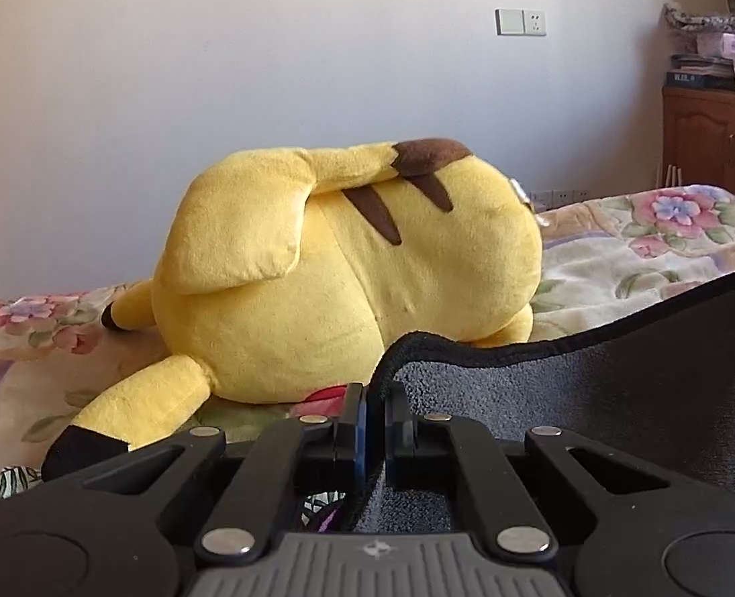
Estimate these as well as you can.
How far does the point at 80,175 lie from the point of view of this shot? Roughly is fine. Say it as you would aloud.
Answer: four feet
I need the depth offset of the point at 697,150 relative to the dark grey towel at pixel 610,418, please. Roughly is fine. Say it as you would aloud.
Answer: four feet
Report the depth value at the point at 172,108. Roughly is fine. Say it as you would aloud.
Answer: four feet
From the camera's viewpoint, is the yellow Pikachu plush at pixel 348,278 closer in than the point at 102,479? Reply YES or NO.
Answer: NO
